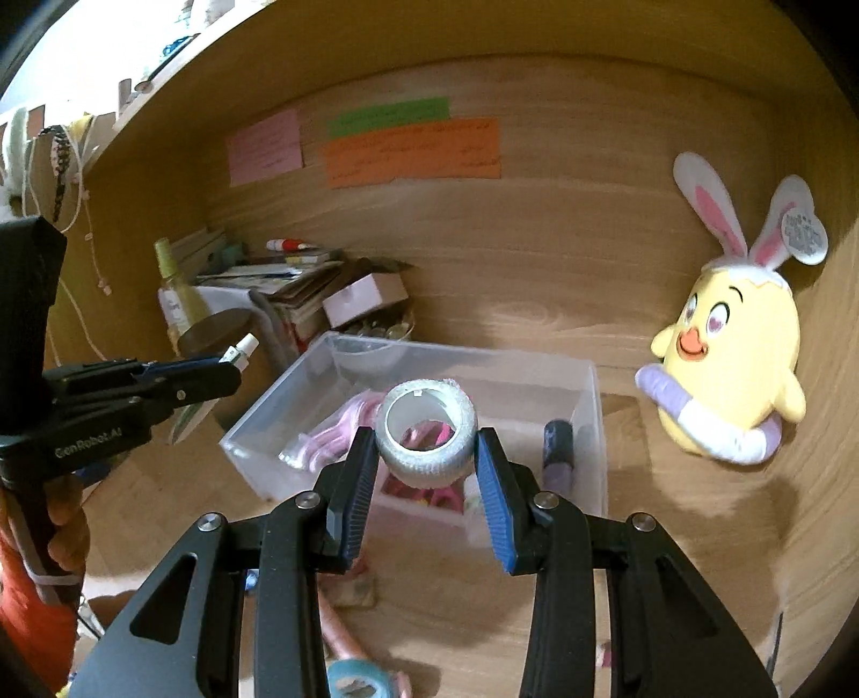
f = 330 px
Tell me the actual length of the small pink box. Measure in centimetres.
9.4 centimeters
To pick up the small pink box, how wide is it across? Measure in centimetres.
3.6 centimeters
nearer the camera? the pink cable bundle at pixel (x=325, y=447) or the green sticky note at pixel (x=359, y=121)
The pink cable bundle
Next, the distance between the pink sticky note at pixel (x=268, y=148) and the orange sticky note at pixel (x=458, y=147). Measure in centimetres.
26.0 centimeters
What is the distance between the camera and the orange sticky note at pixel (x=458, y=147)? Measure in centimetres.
28.9 centimeters
